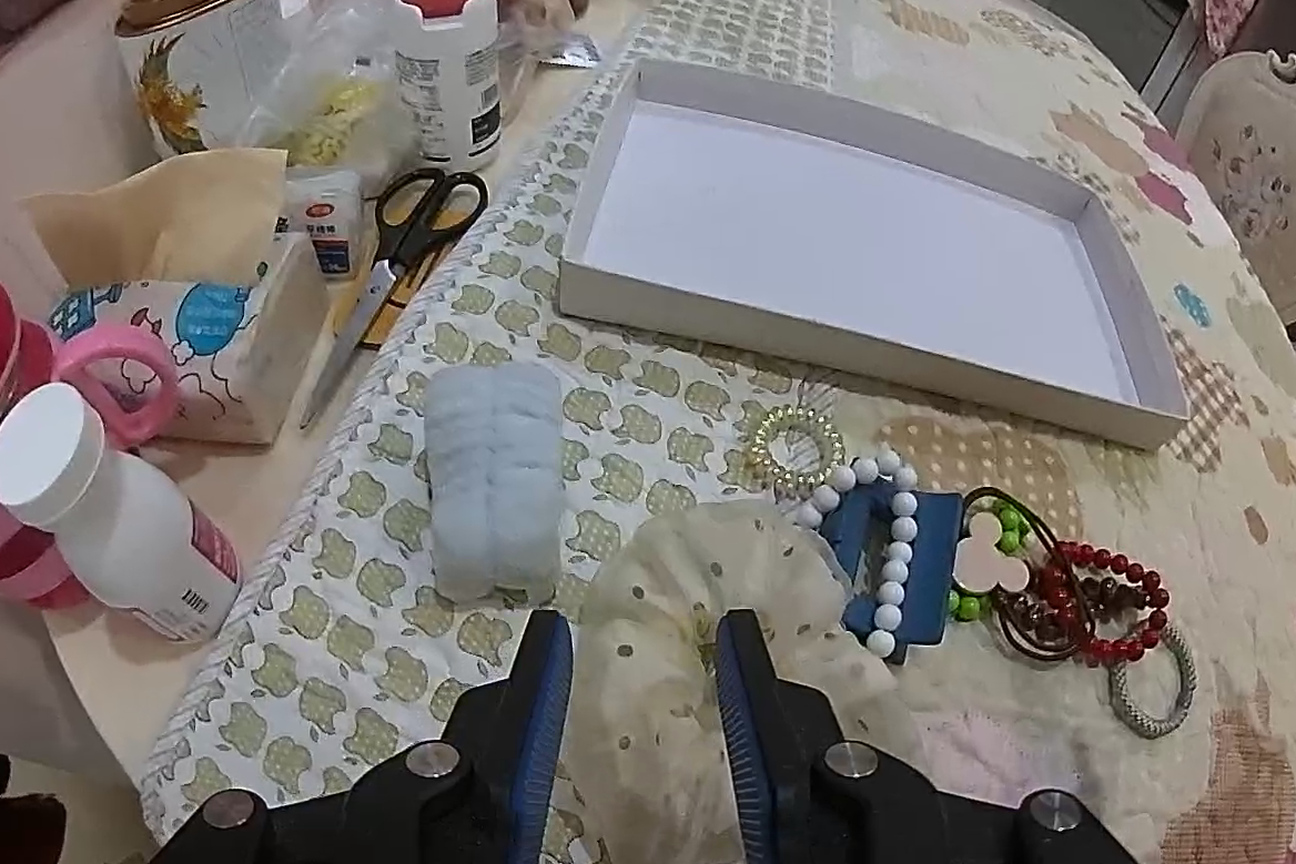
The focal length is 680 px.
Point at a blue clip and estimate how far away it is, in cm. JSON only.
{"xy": [924, 611], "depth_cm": 21.9}
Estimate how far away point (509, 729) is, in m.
0.086
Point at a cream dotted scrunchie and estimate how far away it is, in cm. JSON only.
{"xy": [680, 600], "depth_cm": 20.8}
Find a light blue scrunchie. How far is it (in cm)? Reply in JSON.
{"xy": [494, 484], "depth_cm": 21.4}
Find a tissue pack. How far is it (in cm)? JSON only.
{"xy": [203, 334], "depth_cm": 22.6}
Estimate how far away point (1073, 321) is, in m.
0.348
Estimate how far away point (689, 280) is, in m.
0.319
